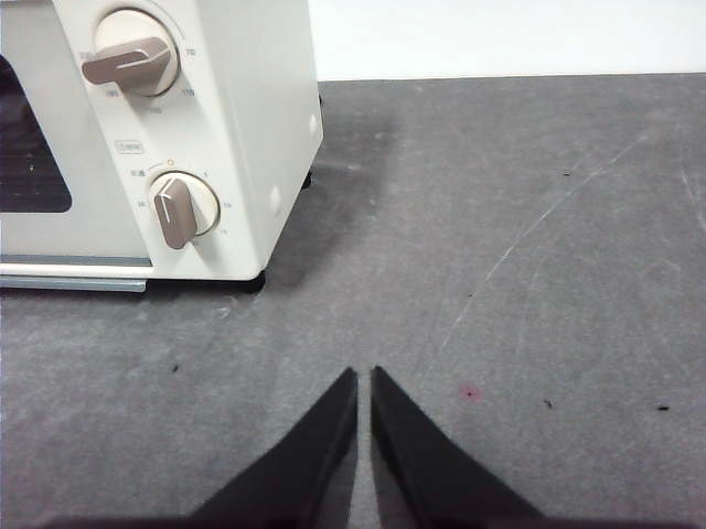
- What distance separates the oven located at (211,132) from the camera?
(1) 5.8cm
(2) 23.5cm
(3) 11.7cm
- (2)
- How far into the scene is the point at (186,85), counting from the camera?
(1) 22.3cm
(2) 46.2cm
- (1)
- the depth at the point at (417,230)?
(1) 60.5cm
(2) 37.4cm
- (2)
